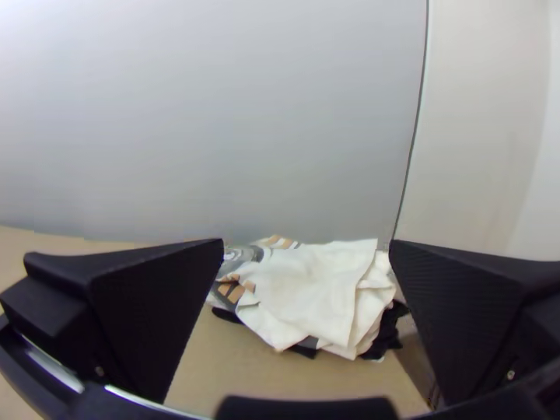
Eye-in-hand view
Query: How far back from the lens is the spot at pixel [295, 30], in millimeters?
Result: Somewhere near 526 millimeters.
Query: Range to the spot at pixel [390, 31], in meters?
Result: 0.557 meters or so.
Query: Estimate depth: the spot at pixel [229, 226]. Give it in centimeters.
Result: Maybe 70.8 centimeters.
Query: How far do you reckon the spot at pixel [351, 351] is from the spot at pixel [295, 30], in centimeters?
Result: Just about 65.9 centimeters.
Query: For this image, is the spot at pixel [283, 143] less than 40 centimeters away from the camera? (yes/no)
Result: No.
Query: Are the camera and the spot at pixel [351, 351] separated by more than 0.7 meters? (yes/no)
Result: No.
